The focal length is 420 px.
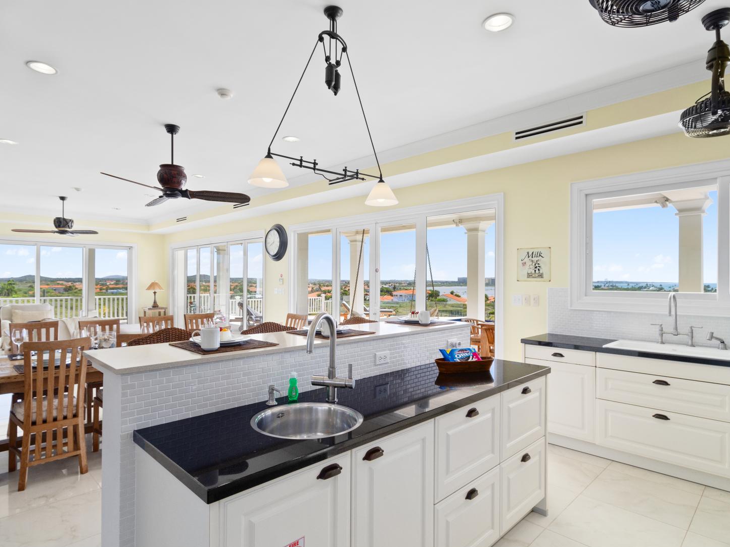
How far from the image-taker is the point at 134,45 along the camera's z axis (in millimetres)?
2421

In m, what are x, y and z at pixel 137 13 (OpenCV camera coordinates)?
(-1.18, -1.35, 2.13)

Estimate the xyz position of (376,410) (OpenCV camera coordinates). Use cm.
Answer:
(5, 56, 171)

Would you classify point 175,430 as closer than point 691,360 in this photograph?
Yes

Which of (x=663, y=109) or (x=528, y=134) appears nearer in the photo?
(x=663, y=109)

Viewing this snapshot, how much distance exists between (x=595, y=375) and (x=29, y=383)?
159 inches

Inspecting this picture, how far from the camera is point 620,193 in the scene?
348 cm

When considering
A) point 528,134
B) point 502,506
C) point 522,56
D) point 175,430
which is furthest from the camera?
point 528,134

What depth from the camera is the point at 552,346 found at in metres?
3.39

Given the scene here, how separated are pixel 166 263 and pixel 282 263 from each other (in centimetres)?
461

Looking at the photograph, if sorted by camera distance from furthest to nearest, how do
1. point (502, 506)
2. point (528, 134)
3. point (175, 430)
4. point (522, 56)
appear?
point (528, 134), point (522, 56), point (502, 506), point (175, 430)

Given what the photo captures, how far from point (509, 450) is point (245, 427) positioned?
1.39m

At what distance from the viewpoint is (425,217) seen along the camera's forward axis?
191 inches

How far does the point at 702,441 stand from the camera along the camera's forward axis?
9.00 ft

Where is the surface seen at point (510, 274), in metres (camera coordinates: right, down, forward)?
(1.42, 0.00, 4.06)

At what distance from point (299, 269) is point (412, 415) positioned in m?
5.15

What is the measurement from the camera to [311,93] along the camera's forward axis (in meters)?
3.07

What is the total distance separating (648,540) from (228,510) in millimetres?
2328

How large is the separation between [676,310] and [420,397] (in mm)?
2500

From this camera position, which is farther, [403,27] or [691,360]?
[691,360]

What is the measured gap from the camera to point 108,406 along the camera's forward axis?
5.28ft

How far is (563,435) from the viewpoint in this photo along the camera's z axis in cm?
339

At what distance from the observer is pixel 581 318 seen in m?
3.67
